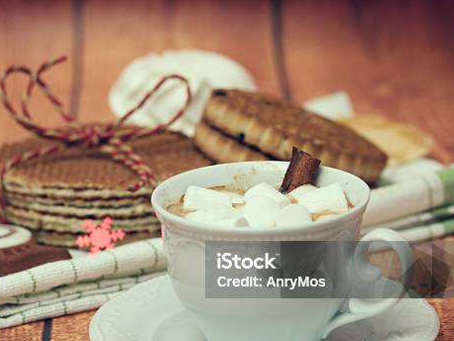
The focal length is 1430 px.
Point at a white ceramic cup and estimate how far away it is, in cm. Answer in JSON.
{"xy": [269, 316], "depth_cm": 54.2}
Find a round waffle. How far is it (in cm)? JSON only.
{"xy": [88, 186], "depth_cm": 69.6}
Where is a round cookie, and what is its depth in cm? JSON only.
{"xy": [292, 131], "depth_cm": 71.2}
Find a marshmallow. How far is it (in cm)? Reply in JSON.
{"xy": [173, 93], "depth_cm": 86.7}
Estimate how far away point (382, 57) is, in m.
1.086
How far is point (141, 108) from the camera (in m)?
0.890
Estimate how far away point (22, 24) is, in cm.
114.6
